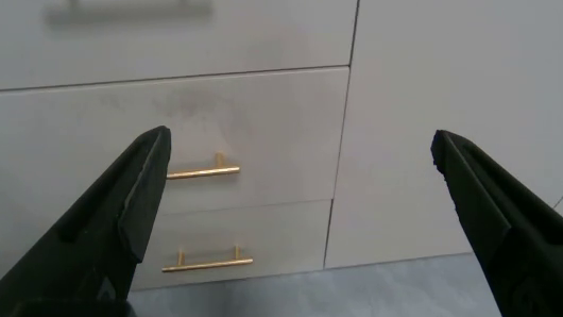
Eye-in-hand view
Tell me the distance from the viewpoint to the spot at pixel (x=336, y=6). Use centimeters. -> 31.5 cm.
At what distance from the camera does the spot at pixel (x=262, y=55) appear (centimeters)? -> 34.3 cm.
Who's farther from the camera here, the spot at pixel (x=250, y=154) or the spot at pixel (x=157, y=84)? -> The spot at pixel (x=250, y=154).
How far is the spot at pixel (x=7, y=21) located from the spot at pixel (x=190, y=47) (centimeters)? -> 15.1 cm.
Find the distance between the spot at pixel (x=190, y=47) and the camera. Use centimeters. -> 32.6 cm.
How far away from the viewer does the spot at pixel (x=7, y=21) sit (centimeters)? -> 28.5 cm.
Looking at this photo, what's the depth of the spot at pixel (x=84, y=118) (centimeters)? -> 36.9 cm.
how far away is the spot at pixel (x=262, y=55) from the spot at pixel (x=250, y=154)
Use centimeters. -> 14.4 cm.
